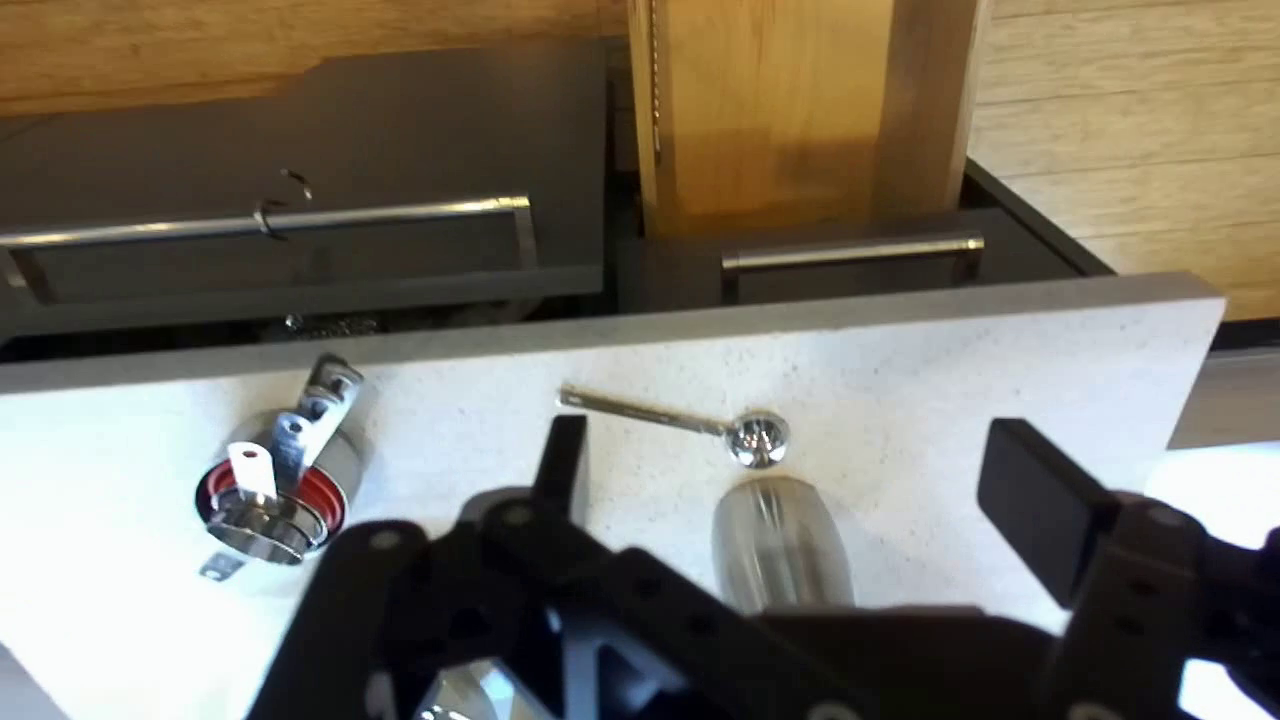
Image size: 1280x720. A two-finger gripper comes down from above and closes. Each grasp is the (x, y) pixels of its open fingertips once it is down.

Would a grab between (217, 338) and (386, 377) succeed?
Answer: No

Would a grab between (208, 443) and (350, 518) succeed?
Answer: Yes

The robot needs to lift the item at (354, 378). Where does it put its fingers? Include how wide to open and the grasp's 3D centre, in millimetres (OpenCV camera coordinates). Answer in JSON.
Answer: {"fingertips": [[208, 437], [354, 518]], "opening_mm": 90, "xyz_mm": [-203, 65, 414]}

